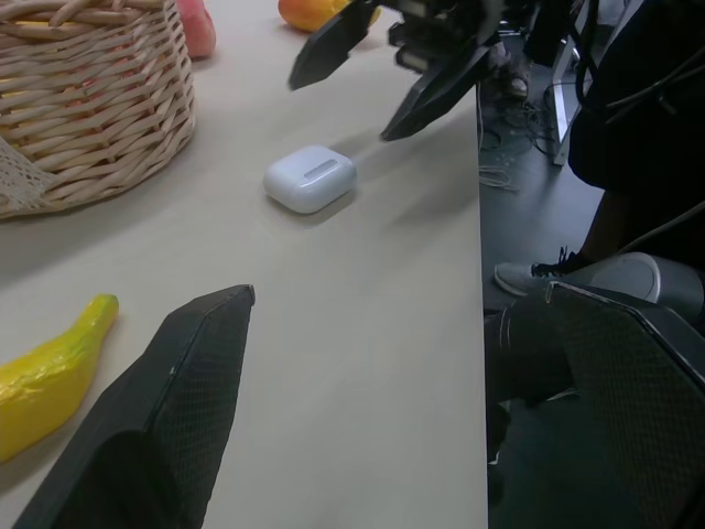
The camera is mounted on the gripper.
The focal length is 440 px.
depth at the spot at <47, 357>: 6.3 inches
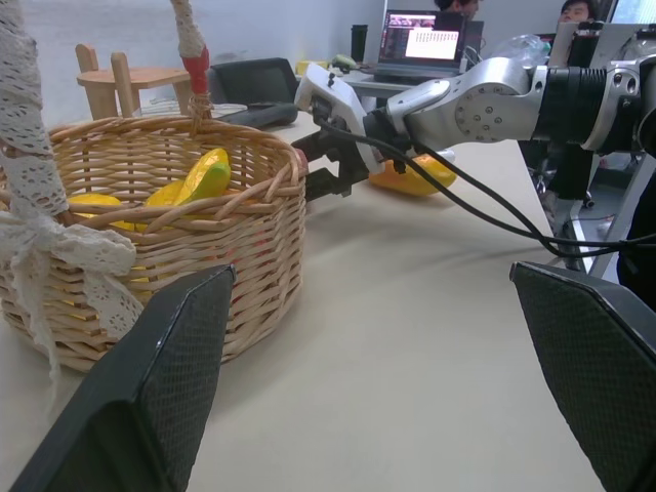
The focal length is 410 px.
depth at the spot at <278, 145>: 12.0 inches
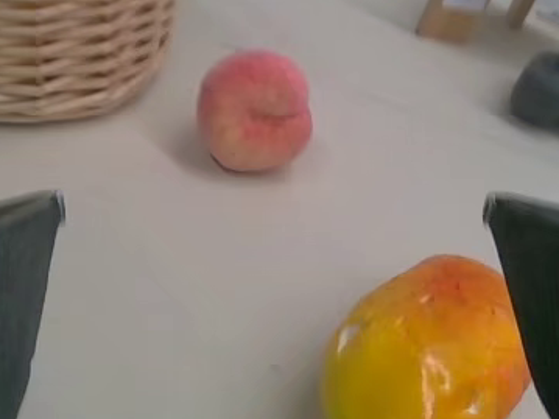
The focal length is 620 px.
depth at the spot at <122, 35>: 11.9 inches
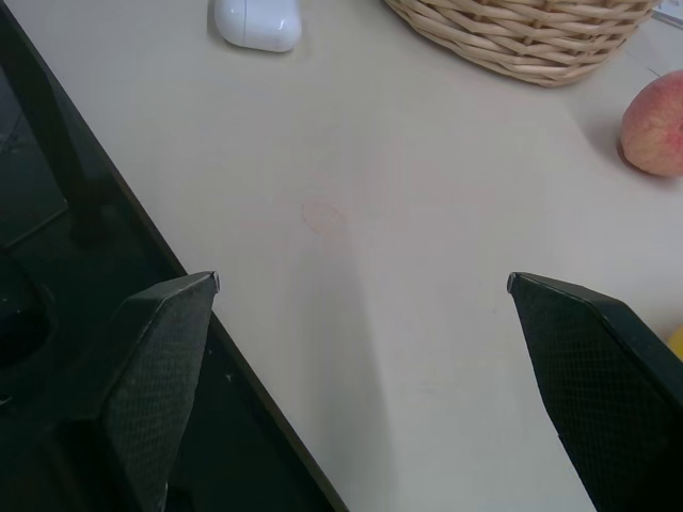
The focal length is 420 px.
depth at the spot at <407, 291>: 7.0 inches
